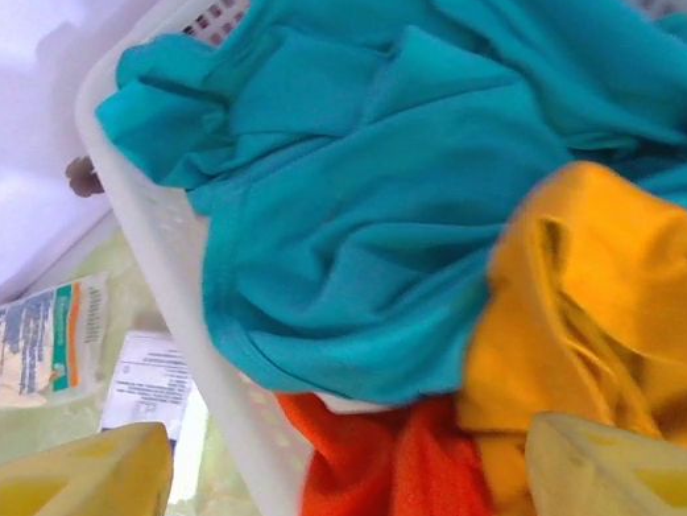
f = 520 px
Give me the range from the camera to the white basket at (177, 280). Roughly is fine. About 24 centimetres.
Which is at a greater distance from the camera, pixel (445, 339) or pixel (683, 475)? Pixel (445, 339).
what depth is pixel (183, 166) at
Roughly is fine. About 30 centimetres.
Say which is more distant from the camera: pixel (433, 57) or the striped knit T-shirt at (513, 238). Not found.
